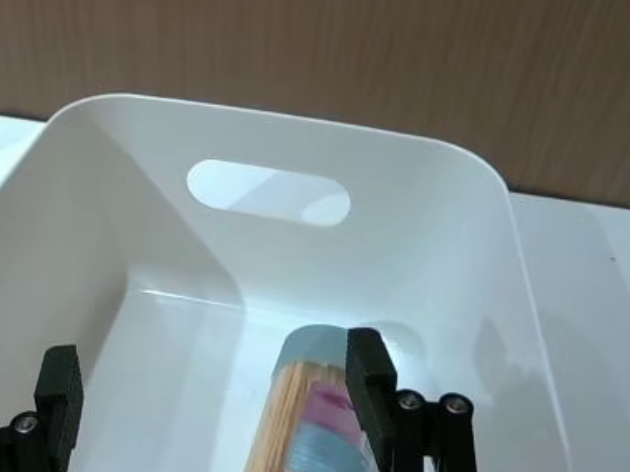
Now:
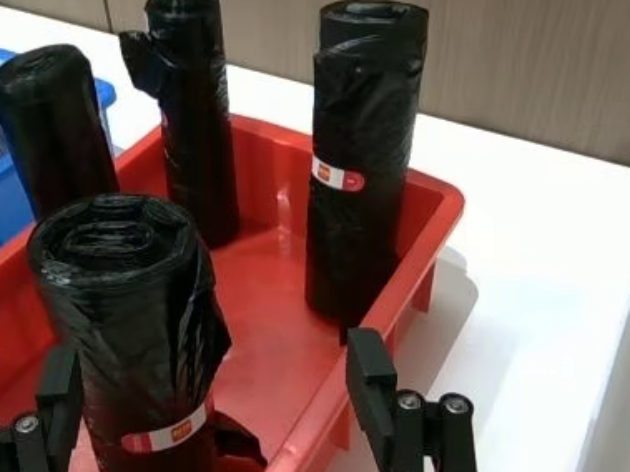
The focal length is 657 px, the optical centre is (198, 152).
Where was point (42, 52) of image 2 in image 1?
out of view
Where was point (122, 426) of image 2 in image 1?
out of view
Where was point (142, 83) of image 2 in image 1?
out of view
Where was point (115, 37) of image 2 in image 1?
out of view
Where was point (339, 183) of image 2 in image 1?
out of view
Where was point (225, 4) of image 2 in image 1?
out of view
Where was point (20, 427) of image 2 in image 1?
on the gripper
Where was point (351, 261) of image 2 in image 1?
out of view
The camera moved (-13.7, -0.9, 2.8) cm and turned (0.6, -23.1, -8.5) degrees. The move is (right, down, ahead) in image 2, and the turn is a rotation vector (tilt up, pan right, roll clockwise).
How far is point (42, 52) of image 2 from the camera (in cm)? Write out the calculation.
In image 1: out of view, so can't triangulate
Depth by eye ≈ 27.3 cm
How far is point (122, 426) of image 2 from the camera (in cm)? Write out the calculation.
In image 1: out of view, so can't triangulate
Depth by eye ≈ 20.3 cm
